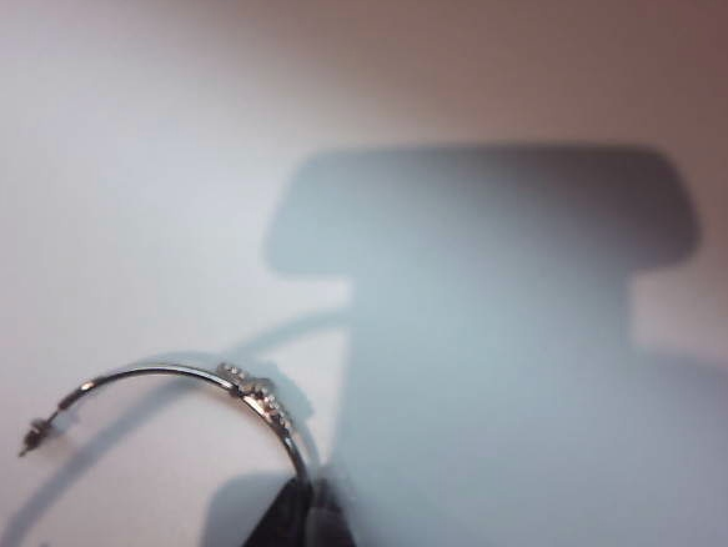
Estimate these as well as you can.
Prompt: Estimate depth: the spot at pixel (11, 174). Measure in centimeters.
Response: ~12.1 centimeters

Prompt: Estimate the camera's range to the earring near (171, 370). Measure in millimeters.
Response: ~111 millimeters

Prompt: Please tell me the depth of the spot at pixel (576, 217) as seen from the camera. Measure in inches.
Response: ~4.4 inches

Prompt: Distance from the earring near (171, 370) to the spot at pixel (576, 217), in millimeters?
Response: ~85 millimeters

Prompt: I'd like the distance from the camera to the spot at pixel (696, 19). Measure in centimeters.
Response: ~11.9 centimeters

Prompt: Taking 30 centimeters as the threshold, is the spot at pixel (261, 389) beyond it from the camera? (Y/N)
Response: N

